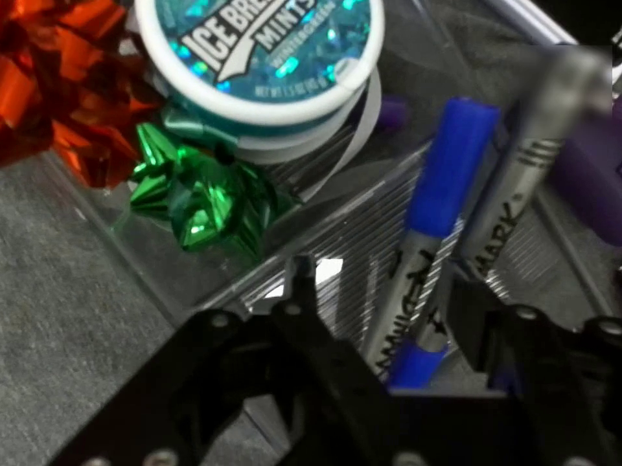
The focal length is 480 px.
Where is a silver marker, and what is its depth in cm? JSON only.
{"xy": [500, 224], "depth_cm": 16.3}
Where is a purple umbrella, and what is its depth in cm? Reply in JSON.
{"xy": [614, 195], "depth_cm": 19.4}
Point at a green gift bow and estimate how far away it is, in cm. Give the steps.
Pixel: (212, 195)
Opposite edges: (132, 172), (268, 227)
Apparent span = sqrt((268 - 132)^2 + (227 - 172)^2) = 147 px
True span ≈ 5.1 cm
Depth = focal length * true span / apparent span = 480 * 5.1 / 147 = 16.7 cm
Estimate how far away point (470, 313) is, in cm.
14.6
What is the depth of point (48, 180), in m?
0.20
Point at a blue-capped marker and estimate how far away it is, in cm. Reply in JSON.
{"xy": [426, 236], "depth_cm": 16.1}
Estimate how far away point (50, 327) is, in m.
0.21
